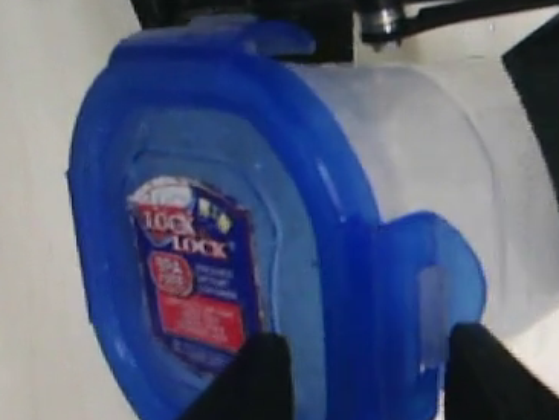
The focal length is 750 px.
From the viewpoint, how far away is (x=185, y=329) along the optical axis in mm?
136

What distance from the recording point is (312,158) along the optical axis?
0.107 meters

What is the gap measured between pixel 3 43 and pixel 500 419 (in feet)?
0.790

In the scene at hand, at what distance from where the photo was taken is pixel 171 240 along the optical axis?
0.427ft

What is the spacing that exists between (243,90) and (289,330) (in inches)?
1.48

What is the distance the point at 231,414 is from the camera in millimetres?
88

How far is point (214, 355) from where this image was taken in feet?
0.436

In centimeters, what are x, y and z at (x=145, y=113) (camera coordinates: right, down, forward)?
(-2.2, -1.6, 12.7)

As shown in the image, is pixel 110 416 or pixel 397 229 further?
pixel 110 416

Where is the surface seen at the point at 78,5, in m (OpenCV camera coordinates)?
(-0.070, -0.072, 0.271)

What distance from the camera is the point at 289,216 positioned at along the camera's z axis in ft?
0.367

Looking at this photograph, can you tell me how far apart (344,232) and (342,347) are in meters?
0.018

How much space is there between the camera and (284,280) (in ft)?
0.380

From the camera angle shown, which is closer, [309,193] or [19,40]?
[309,193]

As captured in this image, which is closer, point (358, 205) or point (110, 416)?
point (358, 205)

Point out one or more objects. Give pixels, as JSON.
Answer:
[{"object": "clear container", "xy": [500, 173]}]

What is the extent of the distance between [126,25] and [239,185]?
0.171 metres

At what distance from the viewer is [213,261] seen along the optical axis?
0.413 ft
